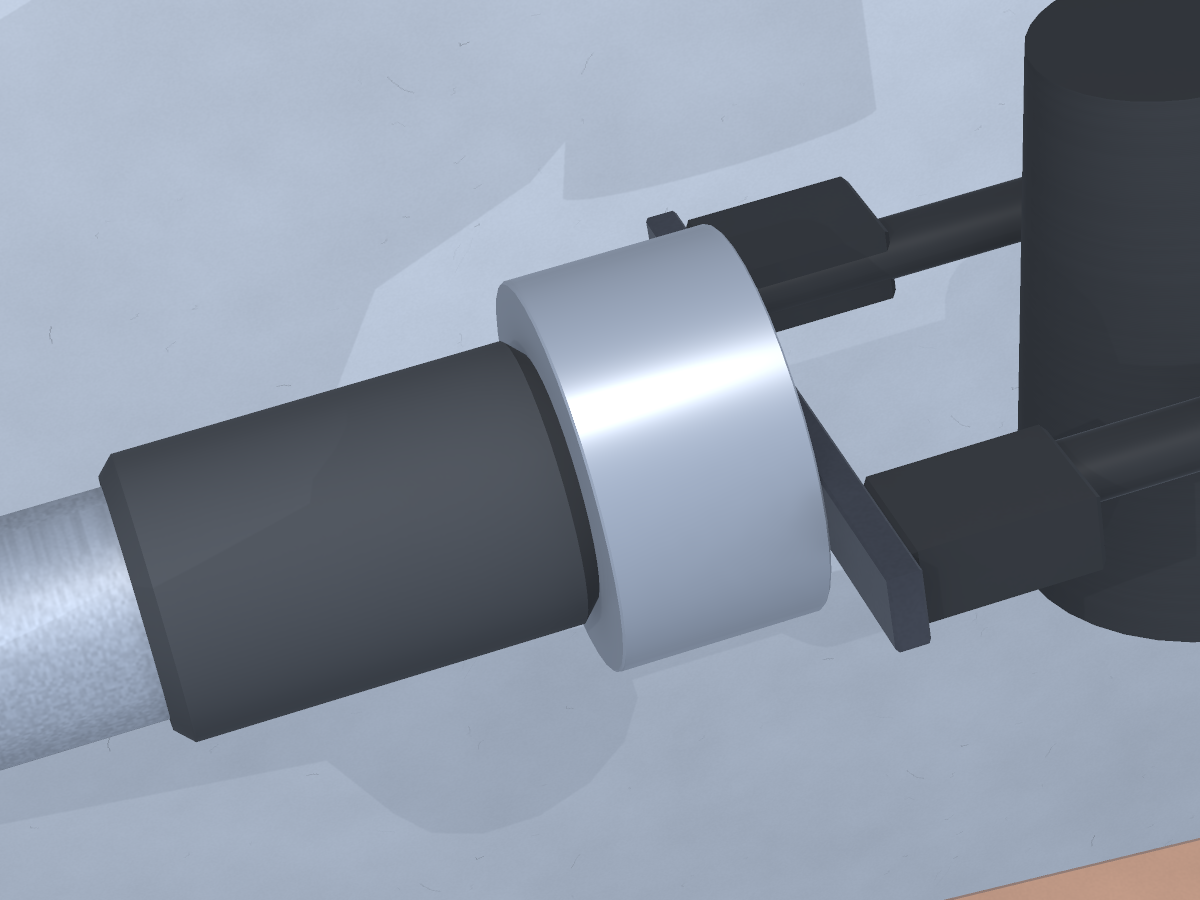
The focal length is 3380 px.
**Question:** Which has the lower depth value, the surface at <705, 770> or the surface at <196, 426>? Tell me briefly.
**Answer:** The surface at <196, 426>, it seems.

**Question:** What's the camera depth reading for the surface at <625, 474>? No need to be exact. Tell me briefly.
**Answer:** Close to 54 cm.

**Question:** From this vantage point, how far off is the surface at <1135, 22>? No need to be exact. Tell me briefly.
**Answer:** About 57 cm from the camera.

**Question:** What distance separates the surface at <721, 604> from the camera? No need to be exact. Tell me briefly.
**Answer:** About 56 cm.

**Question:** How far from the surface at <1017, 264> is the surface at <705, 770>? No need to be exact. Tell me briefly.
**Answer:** Somewhere around 20 cm.

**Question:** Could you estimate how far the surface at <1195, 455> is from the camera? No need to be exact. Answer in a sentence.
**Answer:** It's 55 cm away.

